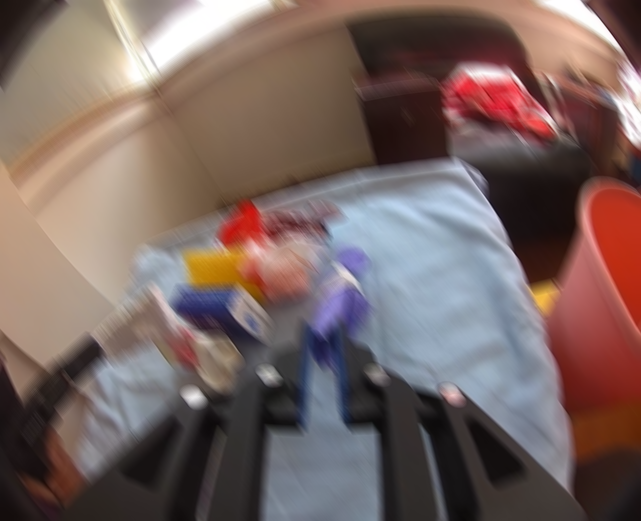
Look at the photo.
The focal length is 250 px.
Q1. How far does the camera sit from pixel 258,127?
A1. 111 centimeters

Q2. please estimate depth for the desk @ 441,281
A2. 18 centimeters

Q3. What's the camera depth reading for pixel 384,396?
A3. 7 centimeters

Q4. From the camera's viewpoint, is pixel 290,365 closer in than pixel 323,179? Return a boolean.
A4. true

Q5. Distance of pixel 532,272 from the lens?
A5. 56 centimeters

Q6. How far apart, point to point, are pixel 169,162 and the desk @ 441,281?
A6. 132 centimeters

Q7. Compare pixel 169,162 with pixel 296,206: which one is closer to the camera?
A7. pixel 296,206

